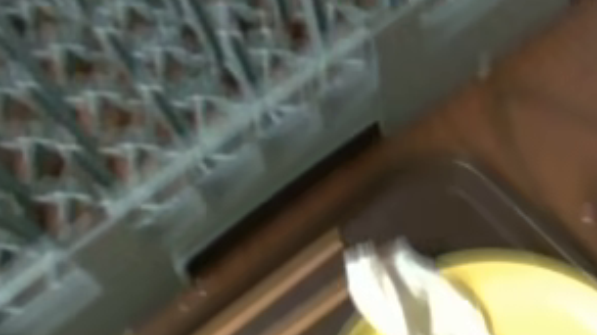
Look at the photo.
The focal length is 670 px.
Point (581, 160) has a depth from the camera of 39.6 cm.
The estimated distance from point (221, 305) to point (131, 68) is 18.1 cm.
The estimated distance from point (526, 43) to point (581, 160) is 9.1 cm.
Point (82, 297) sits 35.0 cm from the camera.
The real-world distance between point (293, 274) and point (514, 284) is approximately 12.8 cm.
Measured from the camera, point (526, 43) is 44.1 cm away.
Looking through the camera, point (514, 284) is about 35.4 cm away.
